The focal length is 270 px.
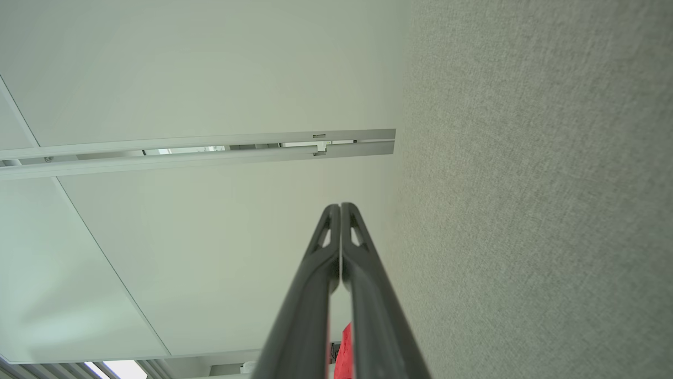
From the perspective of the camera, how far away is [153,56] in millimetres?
622

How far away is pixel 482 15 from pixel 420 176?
16.7cm

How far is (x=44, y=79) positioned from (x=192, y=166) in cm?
39.6

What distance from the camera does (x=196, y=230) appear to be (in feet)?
2.93

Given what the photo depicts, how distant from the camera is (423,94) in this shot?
0.31 meters

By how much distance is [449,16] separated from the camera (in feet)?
0.80

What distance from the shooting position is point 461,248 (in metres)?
0.24

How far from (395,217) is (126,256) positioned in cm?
98.5

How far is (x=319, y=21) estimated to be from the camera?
0.61m

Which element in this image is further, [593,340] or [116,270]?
[116,270]

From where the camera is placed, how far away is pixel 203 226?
885mm

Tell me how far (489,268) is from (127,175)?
927mm

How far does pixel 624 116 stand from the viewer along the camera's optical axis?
11.2 centimetres

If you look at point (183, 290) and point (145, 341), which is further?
point (145, 341)

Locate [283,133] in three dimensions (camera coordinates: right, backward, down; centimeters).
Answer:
(-14.4, -74.4, -15.2)

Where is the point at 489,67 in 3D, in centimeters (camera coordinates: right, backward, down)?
(10.8, -19.2, -8.6)

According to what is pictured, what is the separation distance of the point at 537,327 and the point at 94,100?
3.075ft

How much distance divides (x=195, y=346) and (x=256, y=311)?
1.290ft

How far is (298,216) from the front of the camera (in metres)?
0.89

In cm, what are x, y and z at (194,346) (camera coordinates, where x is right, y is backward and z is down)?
(-65.0, -122.5, 72.1)

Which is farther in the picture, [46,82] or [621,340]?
[46,82]

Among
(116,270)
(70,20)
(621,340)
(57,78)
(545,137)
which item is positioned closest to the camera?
(621,340)

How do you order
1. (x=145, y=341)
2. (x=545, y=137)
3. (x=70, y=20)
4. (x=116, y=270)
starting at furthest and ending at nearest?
1. (x=145, y=341)
2. (x=116, y=270)
3. (x=70, y=20)
4. (x=545, y=137)
